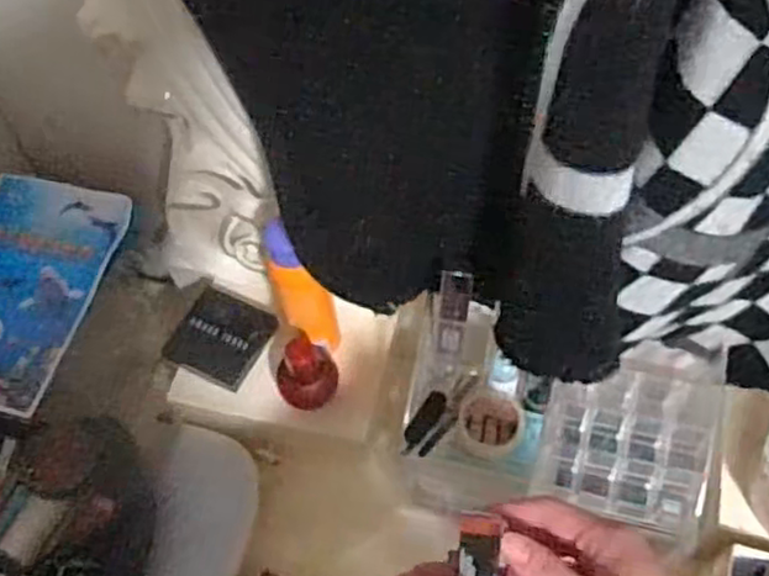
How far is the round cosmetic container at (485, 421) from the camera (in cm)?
64.3
